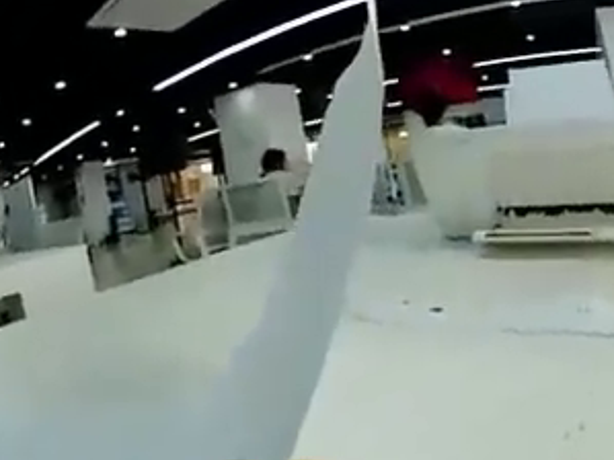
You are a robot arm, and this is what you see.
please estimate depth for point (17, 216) 330.1 centimetres.
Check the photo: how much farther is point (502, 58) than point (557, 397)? 471.2 centimetres.
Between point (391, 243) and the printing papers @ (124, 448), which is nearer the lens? The printing papers @ (124, 448).
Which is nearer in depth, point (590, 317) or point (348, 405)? Point (348, 405).
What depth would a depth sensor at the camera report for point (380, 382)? 22.6 centimetres.
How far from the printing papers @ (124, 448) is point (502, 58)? 587.4 centimetres.
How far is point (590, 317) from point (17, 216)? 415.0 centimetres.
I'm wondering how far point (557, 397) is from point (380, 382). 9.7 centimetres.
